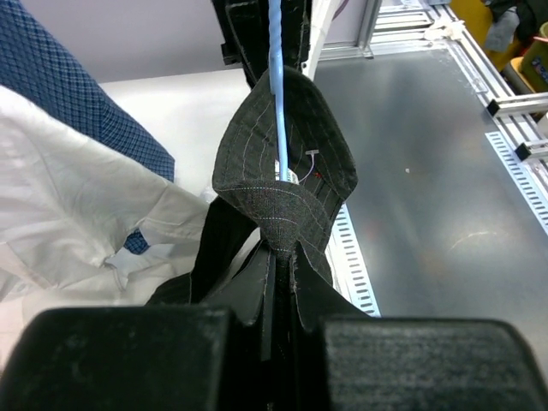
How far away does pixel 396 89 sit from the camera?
2.501 feet

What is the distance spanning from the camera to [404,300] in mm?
525

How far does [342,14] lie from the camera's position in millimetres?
770

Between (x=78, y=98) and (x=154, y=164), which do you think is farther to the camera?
(x=154, y=164)

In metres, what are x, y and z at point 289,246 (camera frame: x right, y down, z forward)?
(0.004, 0.015, 0.128)

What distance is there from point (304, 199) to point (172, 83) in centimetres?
72.8

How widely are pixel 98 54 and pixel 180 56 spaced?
0.178 metres

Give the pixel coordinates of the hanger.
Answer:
(276, 77)

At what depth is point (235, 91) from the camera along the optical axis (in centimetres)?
75.2

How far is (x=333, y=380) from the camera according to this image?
0.099 ft

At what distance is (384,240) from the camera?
1.891ft

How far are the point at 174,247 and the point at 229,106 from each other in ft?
1.139

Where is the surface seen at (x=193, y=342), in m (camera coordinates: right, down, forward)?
(-0.008, 0.013, 0.033)

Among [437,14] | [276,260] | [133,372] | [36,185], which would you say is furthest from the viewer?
[437,14]

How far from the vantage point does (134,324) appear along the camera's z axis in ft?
0.112

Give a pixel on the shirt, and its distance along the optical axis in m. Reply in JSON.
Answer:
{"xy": [272, 204], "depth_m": 0.126}

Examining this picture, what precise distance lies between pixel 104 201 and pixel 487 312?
1.837 feet

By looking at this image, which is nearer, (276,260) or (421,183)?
(276,260)

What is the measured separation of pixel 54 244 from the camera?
1.060 ft
